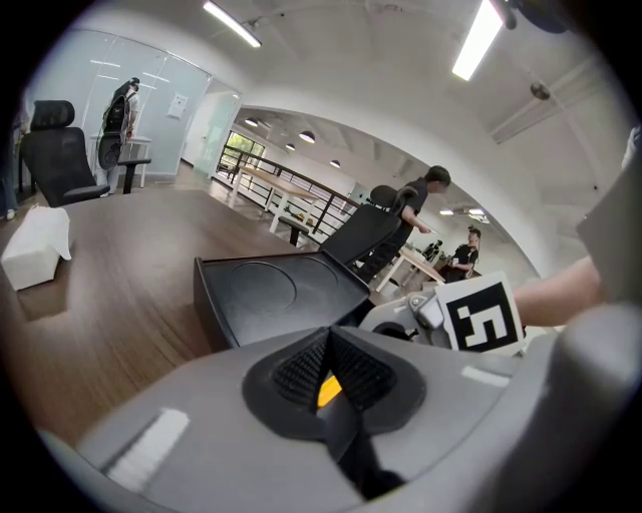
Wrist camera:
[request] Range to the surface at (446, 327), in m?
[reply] 0.102m
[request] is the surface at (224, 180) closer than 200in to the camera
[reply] Yes
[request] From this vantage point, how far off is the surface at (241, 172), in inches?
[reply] 72.2in
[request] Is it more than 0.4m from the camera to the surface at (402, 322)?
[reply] No
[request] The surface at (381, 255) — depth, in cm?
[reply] 141.0cm
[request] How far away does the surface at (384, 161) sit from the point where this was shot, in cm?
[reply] 351.7cm
